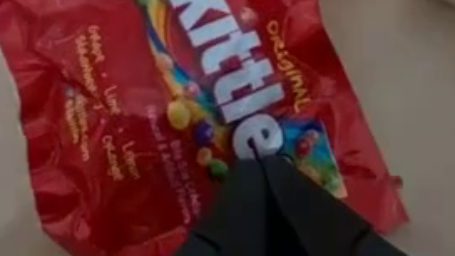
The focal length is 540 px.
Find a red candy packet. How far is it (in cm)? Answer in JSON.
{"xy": [178, 71], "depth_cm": 9.6}
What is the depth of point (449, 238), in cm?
8.5
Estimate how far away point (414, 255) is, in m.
0.085
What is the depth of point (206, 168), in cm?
9.2
